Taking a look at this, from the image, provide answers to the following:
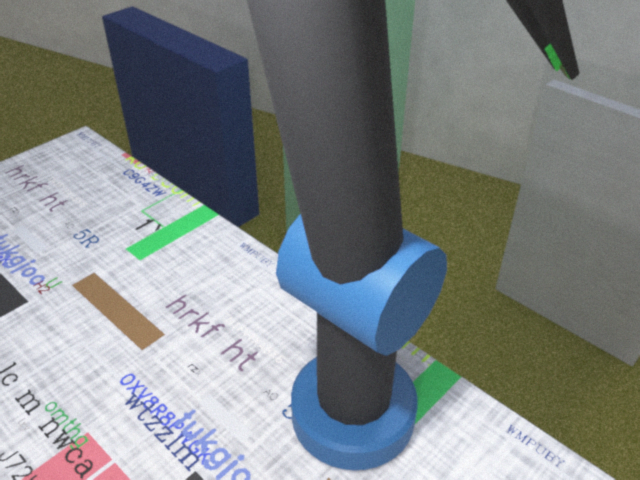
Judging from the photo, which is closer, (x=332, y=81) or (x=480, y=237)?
(x=332, y=81)

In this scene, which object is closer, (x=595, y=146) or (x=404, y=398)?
(x=404, y=398)

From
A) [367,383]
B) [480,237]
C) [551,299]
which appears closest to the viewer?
[367,383]

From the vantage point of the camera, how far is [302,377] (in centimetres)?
59.6

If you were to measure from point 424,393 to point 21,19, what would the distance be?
134.19 inches

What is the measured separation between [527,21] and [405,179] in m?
1.906

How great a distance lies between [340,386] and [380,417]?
0.061 meters

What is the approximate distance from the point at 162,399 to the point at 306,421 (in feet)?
0.491

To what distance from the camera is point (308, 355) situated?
2.167 feet

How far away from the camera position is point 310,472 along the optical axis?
0.563 metres

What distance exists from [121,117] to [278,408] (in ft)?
8.153

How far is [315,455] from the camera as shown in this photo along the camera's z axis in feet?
1.858

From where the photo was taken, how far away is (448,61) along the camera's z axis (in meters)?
2.334

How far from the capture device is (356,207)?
38.5 cm

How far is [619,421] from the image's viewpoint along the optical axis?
1686 millimetres

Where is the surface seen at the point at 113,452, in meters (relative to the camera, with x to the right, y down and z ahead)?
(-0.182, 0.187, 0.577)

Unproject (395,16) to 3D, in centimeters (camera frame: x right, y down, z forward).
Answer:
(18.3, -54.2, 159.0)

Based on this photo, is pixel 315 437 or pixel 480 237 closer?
pixel 315 437

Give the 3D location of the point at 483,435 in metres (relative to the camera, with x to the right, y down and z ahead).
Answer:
(0.147, 0.176, 0.591)

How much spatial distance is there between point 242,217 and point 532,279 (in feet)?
3.199

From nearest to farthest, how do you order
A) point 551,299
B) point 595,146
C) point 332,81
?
point 332,81 < point 595,146 < point 551,299

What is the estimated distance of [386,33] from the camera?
32.4 centimetres

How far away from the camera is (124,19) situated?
216.3 cm
